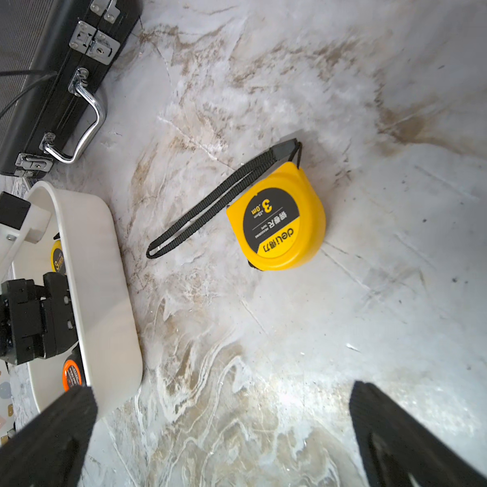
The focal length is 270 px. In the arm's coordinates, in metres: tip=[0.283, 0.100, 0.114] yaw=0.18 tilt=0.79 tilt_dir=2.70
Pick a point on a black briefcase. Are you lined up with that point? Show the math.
Black briefcase: at (68, 36)
Where the gripper would land if lowered straight down: (327, 324)
Gap right in the image ≈ -0.221 m
Gap up in the image ≈ 0.223 m
Image right, in the arm's axes = (cos(yaw), sin(yaw)) = (cos(0.18), sin(0.18)) = (0.984, 0.179)
Image up, in the arm's axes = (-sin(yaw), cos(yaw)) = (-0.179, 0.984)
Move = gap right × image right + gap up × image up = -0.221 × (0.984, 0.179) + 0.223 × (-0.179, 0.984) = (-0.257, 0.180) m
New position = tip + move = (0.283, 0.100) + (-0.257, 0.180) = (0.026, 0.280) m
Length of the move = √((-0.257)² + 0.180²) = 0.314 m
Lined up (within 0.02 m)? 0.314 ≥ 0.02, so no
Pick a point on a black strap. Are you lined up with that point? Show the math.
Black strap: at (252, 169)
Where the gripper would land if lowered straight down: (327, 324)
Gap right in the image ≈ -0.052 m
Gap up in the image ≈ 0.095 m
Image right, in the arm's axes = (cos(yaw), sin(yaw)) = (cos(0.18), sin(0.18)) = (0.984, 0.179)
Image up, in the arm's axes = (-sin(yaw), cos(yaw)) = (-0.179, 0.984)
Move = gap right × image right + gap up × image up = -0.052 × (0.984, 0.179) + 0.095 × (-0.179, 0.984) = (-0.068, 0.084) m
New position = tip + move = (0.283, 0.100) + (-0.068, 0.084) = (0.215, 0.184) m
Length of the move = √((-0.068)² + 0.084²) = 0.108 m
Lined up (within 0.02 m)? 0.108 ≥ 0.02, so no
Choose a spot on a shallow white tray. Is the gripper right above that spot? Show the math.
Shallow white tray: at (82, 220)
Where the gripper would land if lowered straight down: (327, 324)
Gap right in the image ≈ -0.225 m
Gap up in the image ≈ 0.063 m
Image right, in the arm's axes = (cos(yaw), sin(yaw)) = (cos(0.18), sin(0.18)) = (0.984, 0.179)
Image up, in the arm's axes = (-sin(yaw), cos(yaw)) = (-0.179, 0.984)
Move = gap right × image right + gap up × image up = -0.225 × (0.984, 0.179) + 0.063 × (-0.179, 0.984) = (-0.233, 0.022) m
New position = tip + move = (0.283, 0.100) + (-0.233, 0.022) = (0.050, 0.122) m
Length of the move = √((-0.233)² + 0.022²) = 0.234 m
Lined up (within 0.02 m)? 0.234 ≥ 0.02, so no
